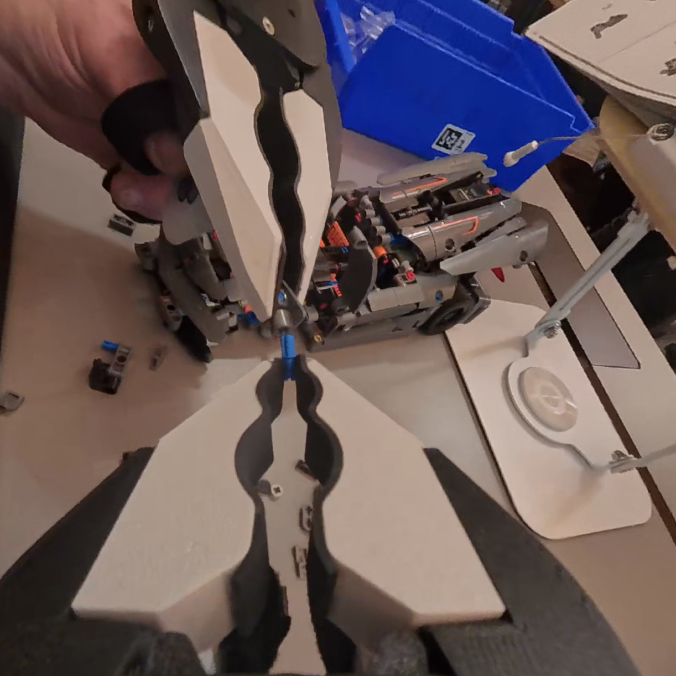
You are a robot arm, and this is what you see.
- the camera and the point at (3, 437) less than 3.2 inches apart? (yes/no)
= no
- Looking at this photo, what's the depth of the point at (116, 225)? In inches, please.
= 11.7
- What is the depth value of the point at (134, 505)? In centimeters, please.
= 7.2
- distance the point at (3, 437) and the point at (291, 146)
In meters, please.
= 0.186
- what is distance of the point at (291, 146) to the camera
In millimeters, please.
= 185
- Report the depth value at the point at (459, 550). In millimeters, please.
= 71
